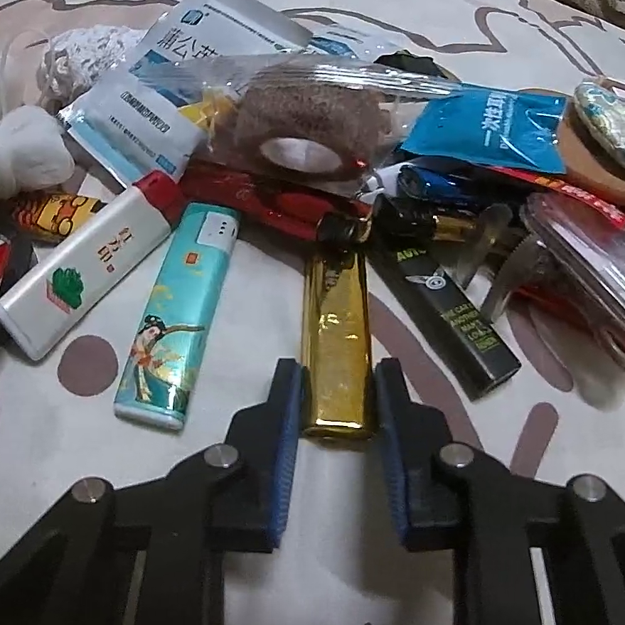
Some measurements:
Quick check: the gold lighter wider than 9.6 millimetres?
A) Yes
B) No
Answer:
A) Yes
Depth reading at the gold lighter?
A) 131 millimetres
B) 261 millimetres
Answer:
A) 131 millimetres
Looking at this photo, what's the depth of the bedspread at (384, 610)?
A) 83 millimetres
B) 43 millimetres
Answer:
A) 83 millimetres
